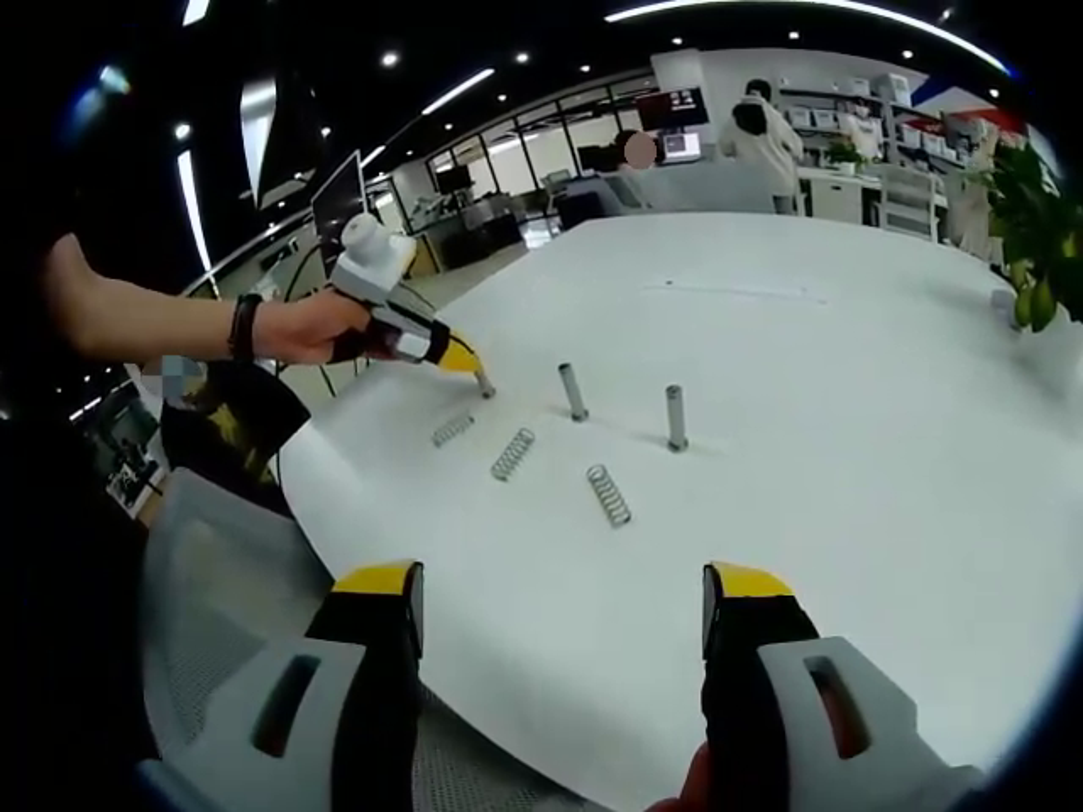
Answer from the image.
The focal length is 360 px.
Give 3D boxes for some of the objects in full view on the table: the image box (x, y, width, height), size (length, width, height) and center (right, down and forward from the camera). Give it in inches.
1. metal cylinder rod: [667, 384, 22, 68]; [0.6, 0.3, 2.2]; [4.0, 0.5, 10.2] in

